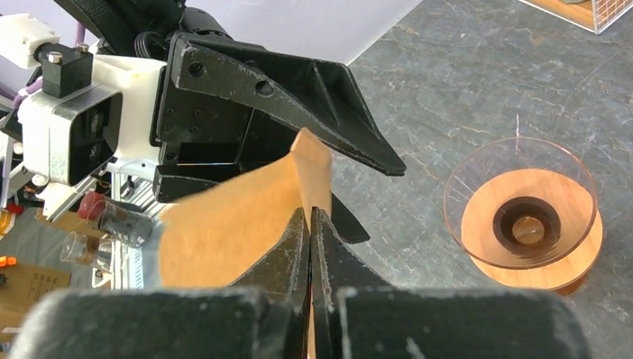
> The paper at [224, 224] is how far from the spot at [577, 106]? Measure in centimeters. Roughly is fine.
55 cm
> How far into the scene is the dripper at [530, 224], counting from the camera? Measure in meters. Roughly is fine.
0.38 m
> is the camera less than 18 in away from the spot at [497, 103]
no
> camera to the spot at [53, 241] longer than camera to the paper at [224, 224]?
yes
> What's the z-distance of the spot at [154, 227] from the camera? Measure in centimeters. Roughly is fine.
100 cm
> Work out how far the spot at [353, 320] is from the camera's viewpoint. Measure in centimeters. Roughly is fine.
3 cm
